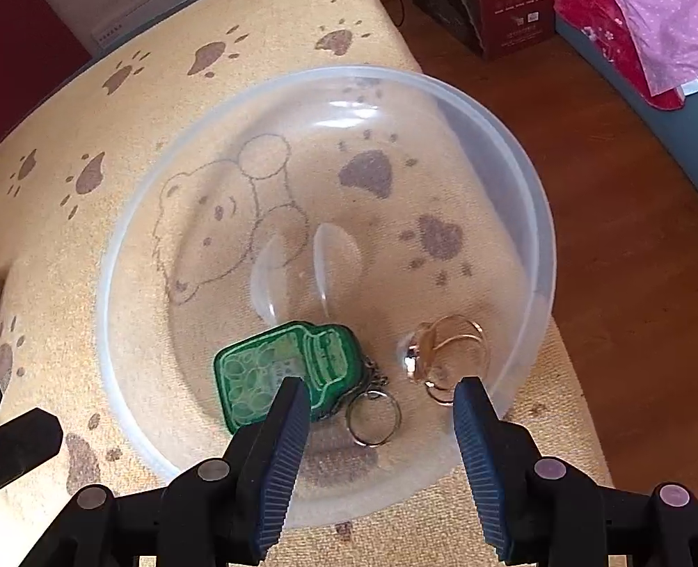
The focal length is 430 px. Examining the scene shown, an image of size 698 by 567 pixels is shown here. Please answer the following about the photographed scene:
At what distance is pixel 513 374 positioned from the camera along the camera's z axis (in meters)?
0.14

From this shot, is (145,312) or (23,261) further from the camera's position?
(23,261)

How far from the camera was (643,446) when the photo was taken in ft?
2.15

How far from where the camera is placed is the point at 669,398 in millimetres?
670

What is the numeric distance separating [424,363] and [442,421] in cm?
2.7

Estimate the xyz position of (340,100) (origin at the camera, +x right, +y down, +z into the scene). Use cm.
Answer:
(-0.6, -11.0, 24.3)

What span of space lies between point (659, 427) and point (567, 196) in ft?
1.87

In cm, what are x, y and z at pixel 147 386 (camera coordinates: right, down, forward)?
(-11.3, 5.7, 21.7)

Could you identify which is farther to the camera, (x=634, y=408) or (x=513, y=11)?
(x=513, y=11)

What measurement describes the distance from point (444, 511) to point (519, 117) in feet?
3.66

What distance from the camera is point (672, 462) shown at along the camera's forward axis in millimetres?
620

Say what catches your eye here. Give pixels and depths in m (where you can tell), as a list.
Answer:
- wooden floor [661, 275]: 0.764 m
- green keychain tag [282, 368]
- gold ring trinket [447, 350]
- clear plastic bowl [125, 344]

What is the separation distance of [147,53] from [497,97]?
0.99m

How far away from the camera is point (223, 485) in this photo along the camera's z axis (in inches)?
2.96

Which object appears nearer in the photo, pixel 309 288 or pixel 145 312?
pixel 309 288

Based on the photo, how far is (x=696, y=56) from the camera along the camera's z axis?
575mm

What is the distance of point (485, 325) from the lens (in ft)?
0.58

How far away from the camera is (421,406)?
0.562 ft
